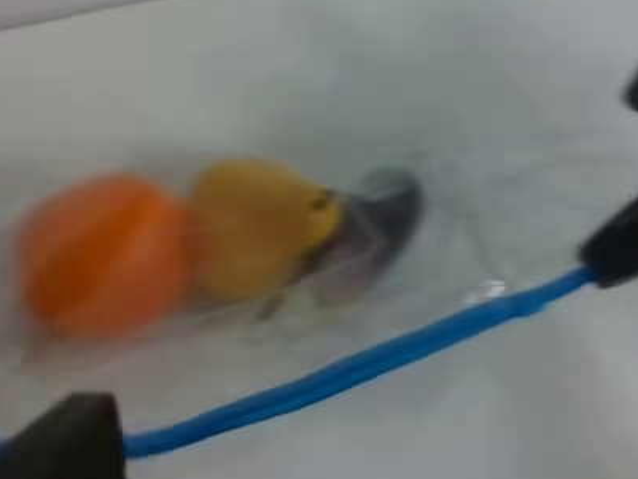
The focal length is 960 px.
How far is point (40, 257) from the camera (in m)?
0.448
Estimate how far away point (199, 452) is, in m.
0.449
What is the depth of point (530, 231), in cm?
60.2
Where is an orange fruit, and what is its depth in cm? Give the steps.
Location: (102, 263)
Edges: (18, 256), (186, 256)
Span in pixels = 186 − 18 = 168 px
Actual span ≈ 7.7 cm
Distance from the camera = focal length × actual span ÷ span in pixels = 960 × 7.7 ÷ 168 = 44.0 cm
